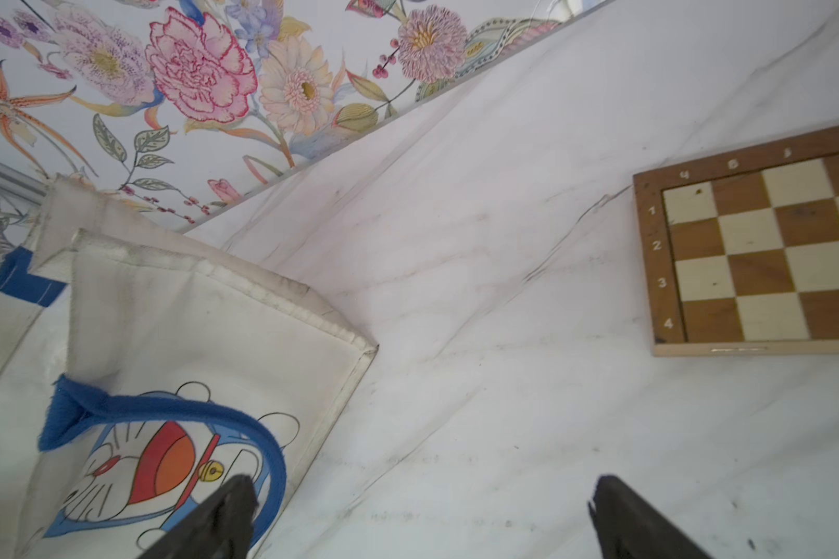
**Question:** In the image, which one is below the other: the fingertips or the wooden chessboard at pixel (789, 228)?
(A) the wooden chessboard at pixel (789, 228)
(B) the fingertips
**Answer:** B

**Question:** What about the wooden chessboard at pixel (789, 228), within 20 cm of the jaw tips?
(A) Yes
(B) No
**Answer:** B

